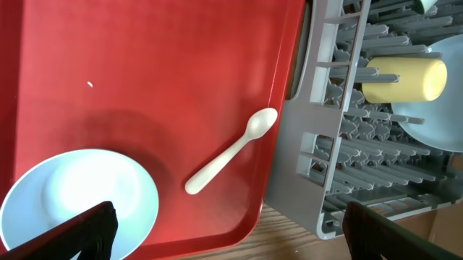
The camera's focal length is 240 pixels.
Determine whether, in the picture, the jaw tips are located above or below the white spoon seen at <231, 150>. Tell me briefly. The jaw tips appear below the white spoon seen at <231, 150> in the picture.
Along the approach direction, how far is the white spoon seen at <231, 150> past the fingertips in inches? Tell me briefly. 7.5 inches along the approach axis.
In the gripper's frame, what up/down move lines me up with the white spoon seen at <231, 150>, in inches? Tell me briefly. Move 3.3 inches down.
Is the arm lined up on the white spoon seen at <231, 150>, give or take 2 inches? no
